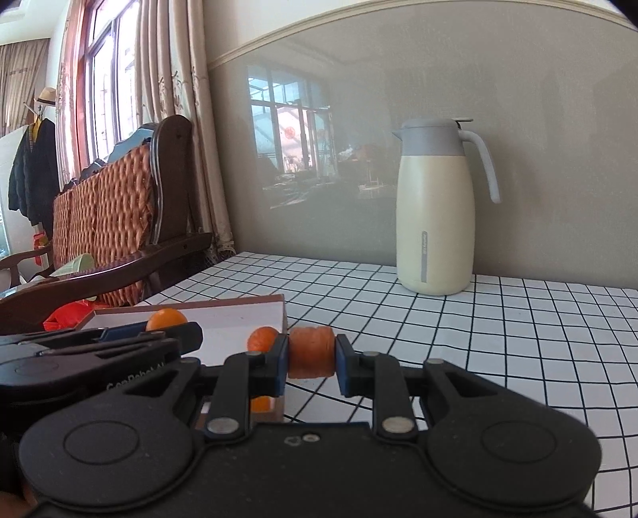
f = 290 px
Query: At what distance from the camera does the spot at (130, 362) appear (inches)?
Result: 3.5in
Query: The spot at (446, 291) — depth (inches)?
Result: 16.8in
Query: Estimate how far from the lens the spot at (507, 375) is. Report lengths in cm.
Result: 25.1cm
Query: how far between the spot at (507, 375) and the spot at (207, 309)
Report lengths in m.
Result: 0.389m
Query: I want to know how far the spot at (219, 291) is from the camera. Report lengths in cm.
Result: 54.7cm
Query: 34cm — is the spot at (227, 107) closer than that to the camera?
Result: no
